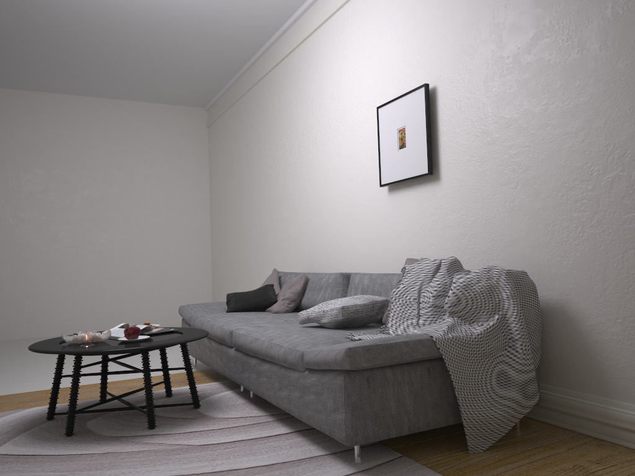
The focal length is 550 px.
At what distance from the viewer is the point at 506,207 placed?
293cm

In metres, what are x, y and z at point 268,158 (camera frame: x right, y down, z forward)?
(-0.78, -0.88, 6.05)

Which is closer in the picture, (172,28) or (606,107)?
(606,107)

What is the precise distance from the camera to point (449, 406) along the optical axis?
7.78 feet

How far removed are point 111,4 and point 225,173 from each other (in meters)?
2.88

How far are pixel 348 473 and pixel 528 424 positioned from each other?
1052 millimetres

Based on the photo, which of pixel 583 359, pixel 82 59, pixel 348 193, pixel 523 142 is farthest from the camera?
pixel 82 59

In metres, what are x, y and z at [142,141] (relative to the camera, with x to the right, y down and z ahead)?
(-2.80, -1.39, 7.81)

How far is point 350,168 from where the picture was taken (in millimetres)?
4416

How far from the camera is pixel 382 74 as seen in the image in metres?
3.99

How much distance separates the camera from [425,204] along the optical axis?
3555mm

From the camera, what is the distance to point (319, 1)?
488 cm

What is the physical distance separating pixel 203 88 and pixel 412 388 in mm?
6103

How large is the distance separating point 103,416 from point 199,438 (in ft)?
2.62

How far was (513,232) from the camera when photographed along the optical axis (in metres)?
2.89

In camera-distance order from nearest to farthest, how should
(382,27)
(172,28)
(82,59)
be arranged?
1. (382,27)
2. (172,28)
3. (82,59)

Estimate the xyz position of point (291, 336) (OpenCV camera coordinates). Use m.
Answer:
(-0.25, 0.51, 2.84)

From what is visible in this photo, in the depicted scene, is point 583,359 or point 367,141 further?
point 367,141

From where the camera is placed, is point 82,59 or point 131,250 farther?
point 131,250

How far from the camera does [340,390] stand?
2.17m

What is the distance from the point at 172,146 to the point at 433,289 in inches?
248

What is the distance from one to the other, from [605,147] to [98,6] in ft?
14.9

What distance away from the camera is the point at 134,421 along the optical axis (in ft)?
9.69
